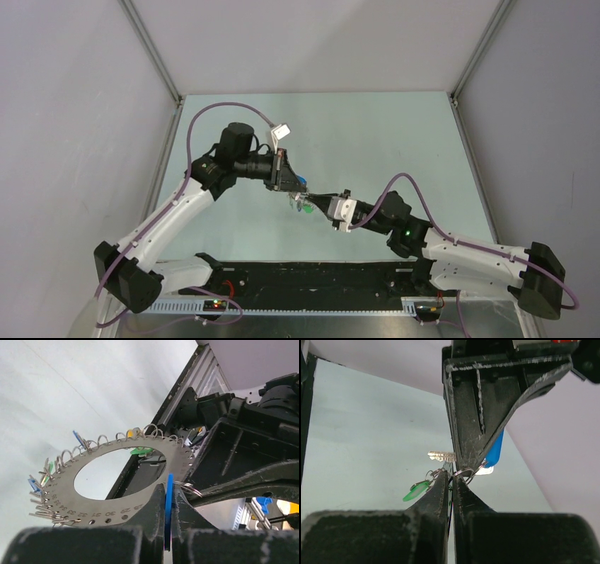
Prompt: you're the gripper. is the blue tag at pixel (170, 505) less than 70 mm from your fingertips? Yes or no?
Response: yes

